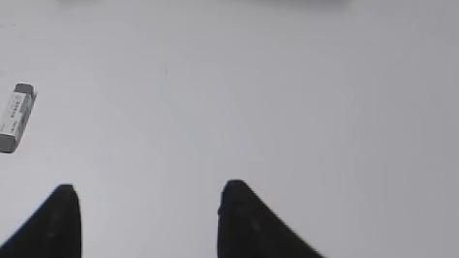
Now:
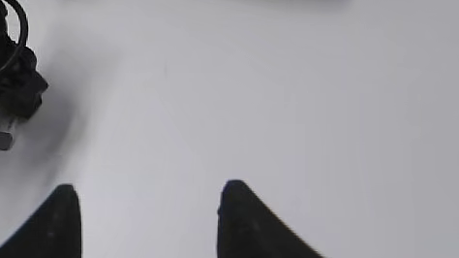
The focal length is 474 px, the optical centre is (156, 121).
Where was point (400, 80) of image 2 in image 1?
[400, 80]
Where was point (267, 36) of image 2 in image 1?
[267, 36]
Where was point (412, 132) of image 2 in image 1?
[411, 132]
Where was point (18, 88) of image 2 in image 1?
moved
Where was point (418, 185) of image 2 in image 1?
[418, 186]
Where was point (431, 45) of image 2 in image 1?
[431, 44]
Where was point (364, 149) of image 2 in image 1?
[364, 150]
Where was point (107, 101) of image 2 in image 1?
[106, 102]
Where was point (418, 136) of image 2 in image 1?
[418, 136]
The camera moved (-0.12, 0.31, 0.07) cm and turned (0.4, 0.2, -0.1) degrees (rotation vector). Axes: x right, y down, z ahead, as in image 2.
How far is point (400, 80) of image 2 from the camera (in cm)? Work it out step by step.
In image 1: (400, 80)
Lens distortion: small
Corrected for the turn = (400, 80) rotated by (-0.4, -0.2, 0.1) degrees = (398, 84)
Disparity in y = 84 - 80 = 4 px, too small to triangulate
Estimated depth ≈ 42.5 cm
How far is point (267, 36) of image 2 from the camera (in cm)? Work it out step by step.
In image 1: (267, 36)
Lens distortion: small
Corrected for the turn = (267, 36) rotated by (-0.4, -0.2, 0.1) degrees = (265, 40)
Disparity in y = 40 - 36 = 4 px, too small to triangulate
Estimated depth ≈ 45.4 cm
